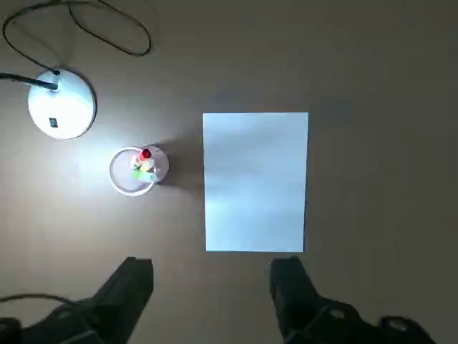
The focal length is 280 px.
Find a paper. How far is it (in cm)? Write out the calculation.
Pixel: (255, 152)
Endpoints: (255, 113), (255, 251)
Apparent size = 251 − 113 = 138 px
True size ≈ 29.5 cm
Distance = focal length × true size / apparent size = 280 × 29.5 / 138 = 59.9 cm
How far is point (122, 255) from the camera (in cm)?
62.1
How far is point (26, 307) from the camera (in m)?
0.65
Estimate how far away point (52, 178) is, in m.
0.60
